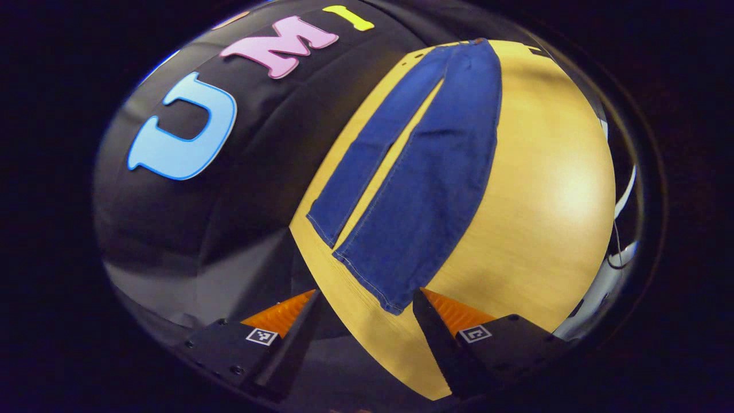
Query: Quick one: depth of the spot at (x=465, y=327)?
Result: 2.7 in.
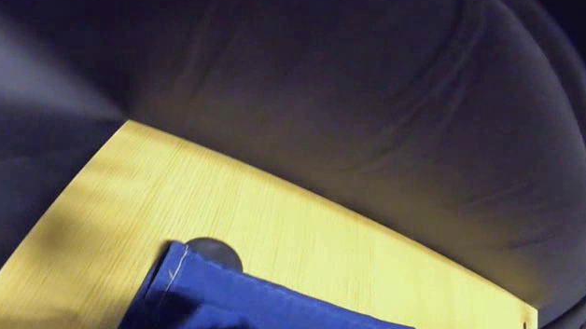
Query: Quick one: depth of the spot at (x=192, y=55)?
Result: 7.2 in.
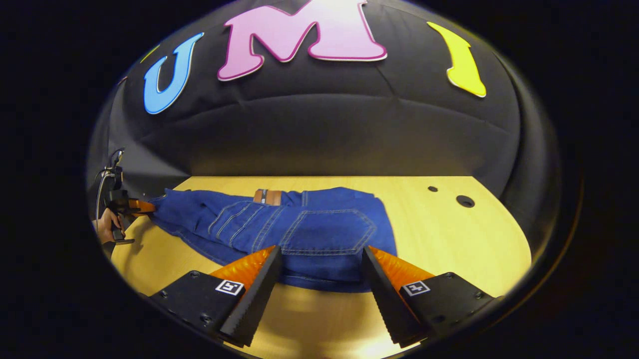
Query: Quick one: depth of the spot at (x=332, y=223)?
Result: 9.6 in.
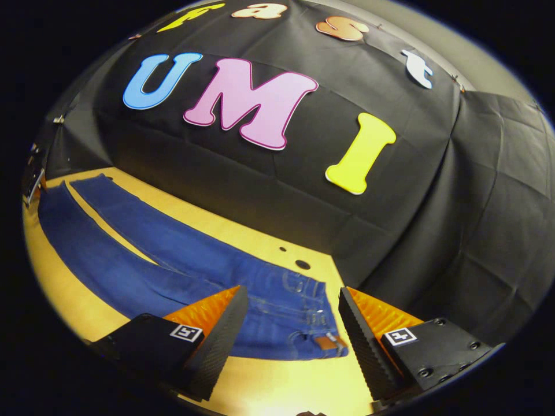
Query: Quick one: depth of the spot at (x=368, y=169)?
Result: 21.3 in.
